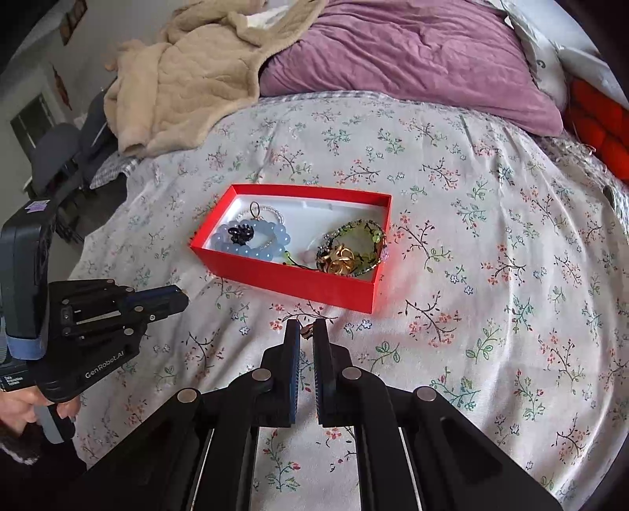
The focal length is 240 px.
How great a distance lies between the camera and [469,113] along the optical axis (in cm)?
33.4

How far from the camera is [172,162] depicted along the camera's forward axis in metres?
0.463

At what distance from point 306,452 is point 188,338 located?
0.160 m

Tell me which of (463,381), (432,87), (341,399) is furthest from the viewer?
(432,87)

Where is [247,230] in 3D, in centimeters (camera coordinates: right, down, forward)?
(-5.8, -3.5, 22.9)

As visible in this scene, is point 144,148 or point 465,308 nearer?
point 465,308

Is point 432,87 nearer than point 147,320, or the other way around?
point 147,320

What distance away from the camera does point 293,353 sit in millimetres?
88

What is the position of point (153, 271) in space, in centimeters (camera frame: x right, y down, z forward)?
(-20.9, 0.8, 28.1)

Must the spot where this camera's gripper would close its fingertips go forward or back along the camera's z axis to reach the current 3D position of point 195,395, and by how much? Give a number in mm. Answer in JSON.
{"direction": "back", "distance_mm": 67}

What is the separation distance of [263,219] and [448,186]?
0.233 m

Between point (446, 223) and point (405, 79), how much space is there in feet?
1.332

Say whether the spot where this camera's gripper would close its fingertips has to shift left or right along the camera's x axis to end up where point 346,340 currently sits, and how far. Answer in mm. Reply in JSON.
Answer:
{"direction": "right", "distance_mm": 31}

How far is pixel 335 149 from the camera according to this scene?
12.88 inches

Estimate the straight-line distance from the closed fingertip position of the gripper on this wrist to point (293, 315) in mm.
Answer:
89

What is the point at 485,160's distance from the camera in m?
0.248

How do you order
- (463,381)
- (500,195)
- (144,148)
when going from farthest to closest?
(144,148)
(500,195)
(463,381)

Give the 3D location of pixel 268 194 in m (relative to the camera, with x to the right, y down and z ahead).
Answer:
(-0.043, -0.079, 0.257)

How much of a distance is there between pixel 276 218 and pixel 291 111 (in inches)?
11.47

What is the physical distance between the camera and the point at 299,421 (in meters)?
0.160

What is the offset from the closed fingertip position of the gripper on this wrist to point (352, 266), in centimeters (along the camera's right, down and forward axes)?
(3.5, -3.6, 6.3)

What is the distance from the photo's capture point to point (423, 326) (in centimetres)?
18.6

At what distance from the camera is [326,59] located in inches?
16.90

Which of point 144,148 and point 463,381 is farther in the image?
point 144,148

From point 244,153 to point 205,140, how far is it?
0.492 ft

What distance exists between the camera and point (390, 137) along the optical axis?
12.07 inches

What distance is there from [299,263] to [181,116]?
655mm
